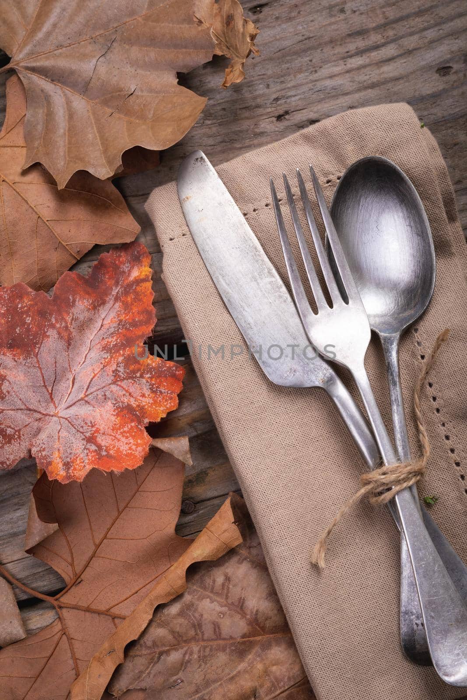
Width-wise, the fork tine at (x=290, y=263) comes in at 0.004 metres.
The physical length of the fork tine at (x=290, y=263) comes to roughly 0.060 metres.
The object referred to as the spoon handle at (x=407, y=579) is roughly 0.122 metres long.
In reality, the knife at (x=258, y=293) is 0.025 metres wide.
